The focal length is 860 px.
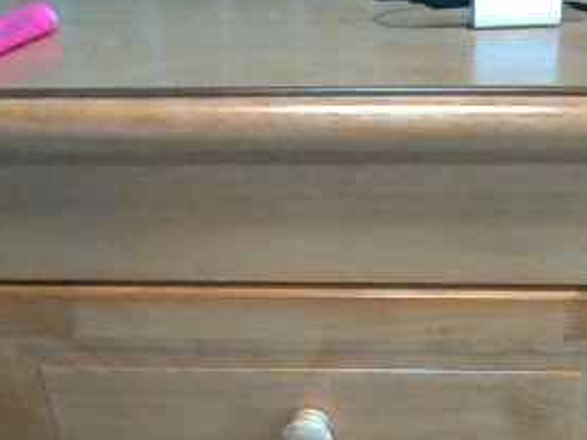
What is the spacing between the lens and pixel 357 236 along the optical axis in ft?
1.27

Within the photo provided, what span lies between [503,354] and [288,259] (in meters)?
0.11

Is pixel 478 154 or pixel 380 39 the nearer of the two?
pixel 478 154

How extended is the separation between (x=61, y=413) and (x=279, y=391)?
0.12m

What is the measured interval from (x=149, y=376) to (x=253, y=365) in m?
0.05

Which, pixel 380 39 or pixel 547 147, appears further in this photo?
pixel 380 39

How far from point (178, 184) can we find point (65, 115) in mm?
53

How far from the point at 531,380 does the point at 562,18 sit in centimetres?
20.6

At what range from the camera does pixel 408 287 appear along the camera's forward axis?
39.7cm

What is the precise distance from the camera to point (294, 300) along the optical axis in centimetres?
40.3

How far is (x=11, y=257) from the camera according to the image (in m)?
0.42

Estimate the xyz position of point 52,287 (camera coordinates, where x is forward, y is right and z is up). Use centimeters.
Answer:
(42.7, -11.4, -3.4)

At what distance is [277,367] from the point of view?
42.1 cm

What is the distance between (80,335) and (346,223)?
146 millimetres

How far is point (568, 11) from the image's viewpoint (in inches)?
19.39

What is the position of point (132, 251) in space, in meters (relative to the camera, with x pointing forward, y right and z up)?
(0.411, -0.073, -0.015)

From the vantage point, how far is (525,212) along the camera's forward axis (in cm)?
36.7

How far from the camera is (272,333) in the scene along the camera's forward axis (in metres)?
0.41

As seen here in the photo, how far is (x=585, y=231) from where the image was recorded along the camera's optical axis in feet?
1.20

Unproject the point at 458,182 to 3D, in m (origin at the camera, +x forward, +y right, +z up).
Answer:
(0.367, 0.071, 0.016)
